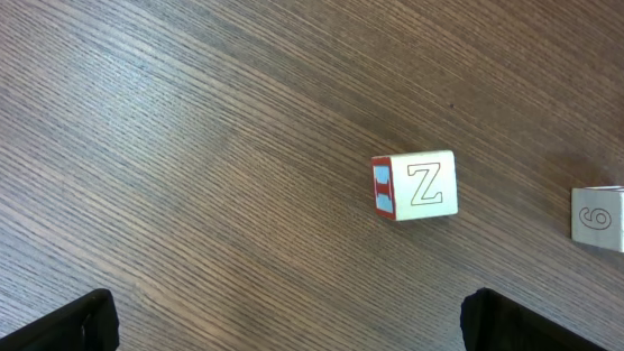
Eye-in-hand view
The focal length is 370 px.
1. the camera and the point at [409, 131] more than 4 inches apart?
Yep
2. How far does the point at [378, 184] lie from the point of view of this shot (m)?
The depth of the point at [378, 184] is 0.184 metres.
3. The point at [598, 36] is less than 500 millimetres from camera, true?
Yep
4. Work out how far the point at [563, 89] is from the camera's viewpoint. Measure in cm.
The estimated depth of the point at [563, 89] from the camera is 21.1 centimetres.
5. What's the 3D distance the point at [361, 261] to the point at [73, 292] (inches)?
In the real scene, the point at [361, 261] and the point at [73, 292] are separated by 5.8 inches, point to point.
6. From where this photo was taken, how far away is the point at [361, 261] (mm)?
The distance between the lens and the point at [361, 261] is 196 millimetres.
